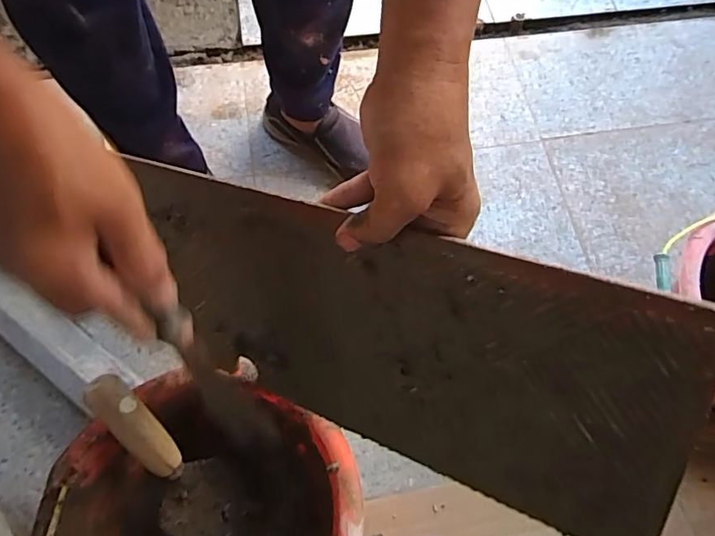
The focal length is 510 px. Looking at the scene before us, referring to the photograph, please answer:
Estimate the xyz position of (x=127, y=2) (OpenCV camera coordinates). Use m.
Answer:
(-0.229, -0.265, 0.506)

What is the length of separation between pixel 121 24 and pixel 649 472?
582 mm

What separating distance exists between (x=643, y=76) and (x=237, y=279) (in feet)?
2.929

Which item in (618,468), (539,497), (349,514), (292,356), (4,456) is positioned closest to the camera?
(618,468)

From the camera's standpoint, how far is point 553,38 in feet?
3.188

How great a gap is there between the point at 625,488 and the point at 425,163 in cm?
21.5

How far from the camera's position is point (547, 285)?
27.6 cm

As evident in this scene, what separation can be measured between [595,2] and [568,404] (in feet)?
3.359

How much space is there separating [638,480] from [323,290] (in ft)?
0.729

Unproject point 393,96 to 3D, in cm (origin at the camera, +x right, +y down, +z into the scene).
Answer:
(1.9, -9.1, 26.8)

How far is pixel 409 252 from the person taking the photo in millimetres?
315

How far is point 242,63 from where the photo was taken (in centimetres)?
91.1

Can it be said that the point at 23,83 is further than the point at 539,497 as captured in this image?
No

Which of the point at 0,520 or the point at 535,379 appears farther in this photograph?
the point at 0,520

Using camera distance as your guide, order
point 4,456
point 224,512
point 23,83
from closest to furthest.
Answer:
point 23,83, point 224,512, point 4,456

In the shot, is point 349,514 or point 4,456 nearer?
point 349,514

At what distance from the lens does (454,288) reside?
0.305 m

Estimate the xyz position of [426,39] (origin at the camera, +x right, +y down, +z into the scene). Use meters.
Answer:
(0.036, -0.117, 0.257)

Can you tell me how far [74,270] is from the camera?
26.3 centimetres

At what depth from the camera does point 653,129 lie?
34.81 inches

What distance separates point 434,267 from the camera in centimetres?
30.8

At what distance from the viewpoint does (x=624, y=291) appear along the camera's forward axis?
0.255 m

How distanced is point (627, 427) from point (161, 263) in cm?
27.6
